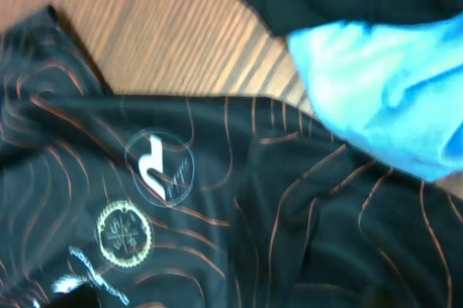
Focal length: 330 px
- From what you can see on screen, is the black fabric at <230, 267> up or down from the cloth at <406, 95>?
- Down.
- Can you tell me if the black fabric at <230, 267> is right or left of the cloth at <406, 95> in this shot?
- Left.
